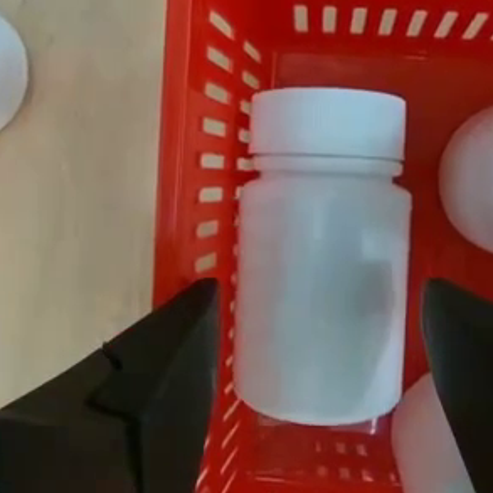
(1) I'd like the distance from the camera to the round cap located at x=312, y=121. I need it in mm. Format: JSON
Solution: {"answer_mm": 112}
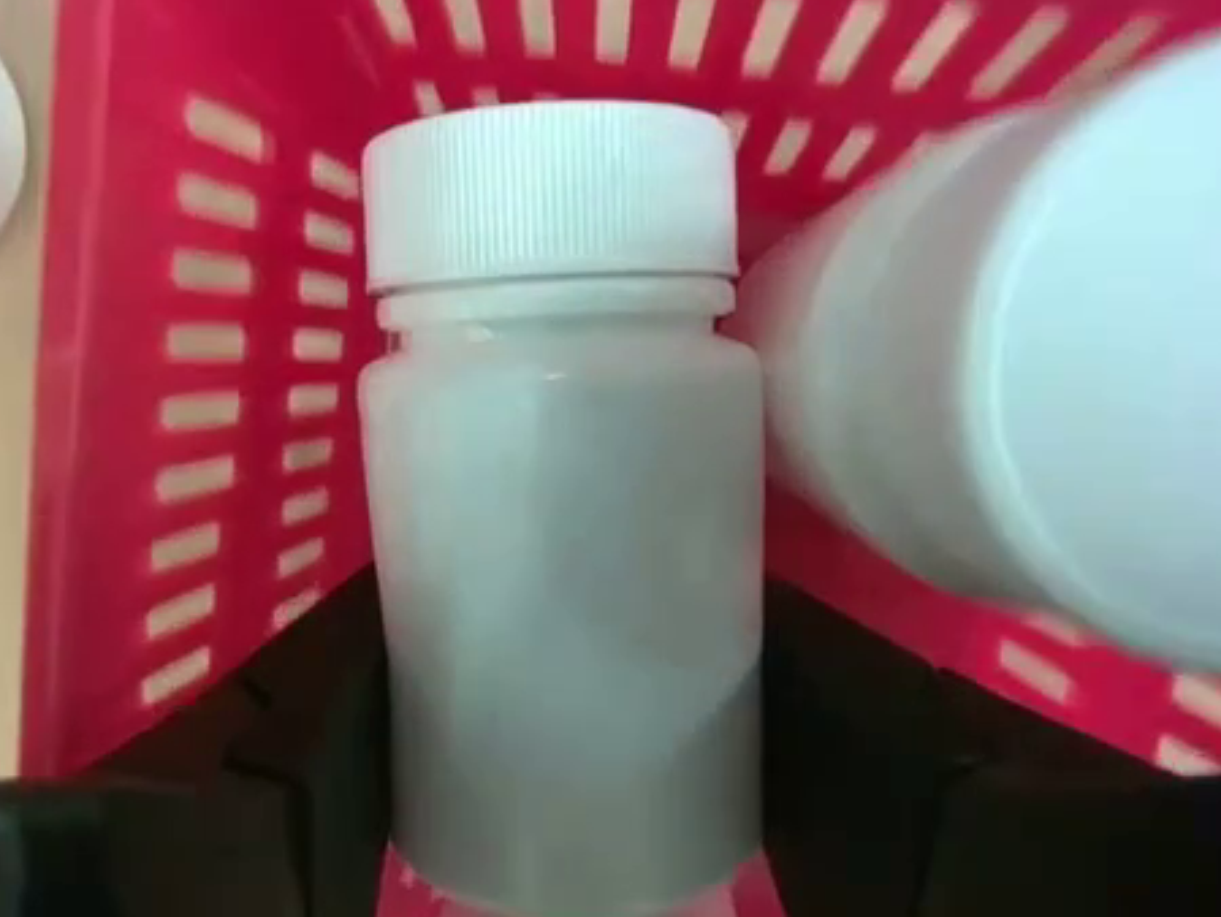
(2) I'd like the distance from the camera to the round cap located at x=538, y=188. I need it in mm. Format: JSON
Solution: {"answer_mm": 70}
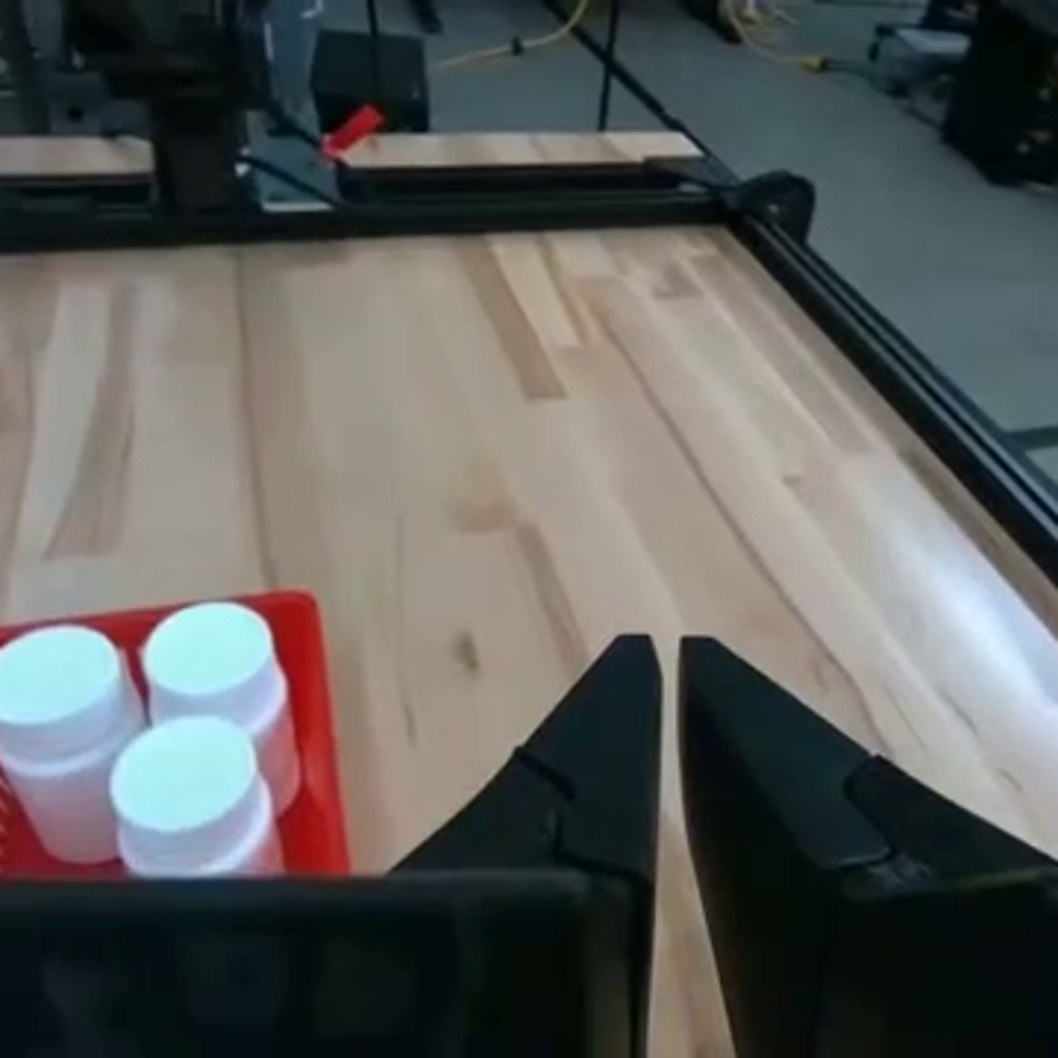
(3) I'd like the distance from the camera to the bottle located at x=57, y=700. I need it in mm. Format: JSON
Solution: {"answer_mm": 260}
